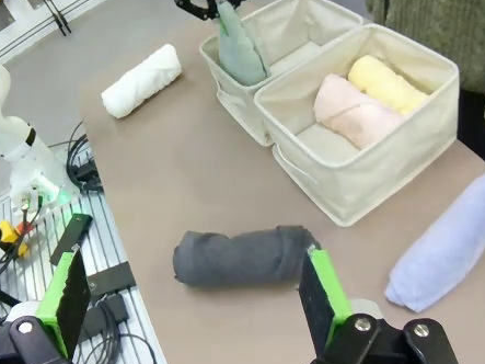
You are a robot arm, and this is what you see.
Q1. If the dark grey roll at pixel column 262, row 257 is nudged a bit to the left in the camera view, does the horizontal gap between it and the white roll at pixel column 159, row 70 shrink?
A1. Yes

Q2. If the only one of the white roll at pixel column 159, row 70 and the dark grey roll at pixel column 262, row 257 left unmoved is the one nearest the lens, is the white roll at pixel column 159, row 70 left unmoved?
A2. No

Q3. Which border of the image, left or right, is farther from the white roll at pixel column 159, row 70?
A3. Right

Q4. Would the white roll at pixel column 159, row 70 need a longer hook than the dark grey roll at pixel column 262, row 257 to pull it in to the camera?
A4. Yes

Q5. Suppose you tipped the photo onto its side so its top edge faced right. Which of the white roll at pixel column 159, row 70 or the dark grey roll at pixel column 262, row 257 would sit nearer the left edge?
A5. The dark grey roll

